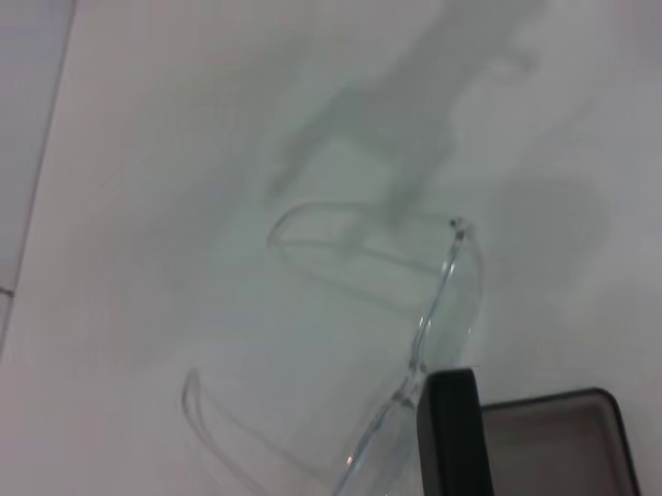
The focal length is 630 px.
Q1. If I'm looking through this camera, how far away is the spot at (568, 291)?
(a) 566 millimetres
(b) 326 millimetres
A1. b

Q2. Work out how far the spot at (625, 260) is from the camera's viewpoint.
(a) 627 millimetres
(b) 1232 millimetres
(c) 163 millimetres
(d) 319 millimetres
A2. d

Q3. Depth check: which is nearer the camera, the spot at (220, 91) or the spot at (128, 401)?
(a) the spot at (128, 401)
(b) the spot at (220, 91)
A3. a

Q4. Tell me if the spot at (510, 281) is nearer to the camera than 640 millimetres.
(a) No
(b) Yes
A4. b

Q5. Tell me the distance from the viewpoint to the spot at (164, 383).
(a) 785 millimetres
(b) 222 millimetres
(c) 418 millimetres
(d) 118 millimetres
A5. c

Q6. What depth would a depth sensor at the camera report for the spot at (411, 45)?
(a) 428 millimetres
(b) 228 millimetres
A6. a

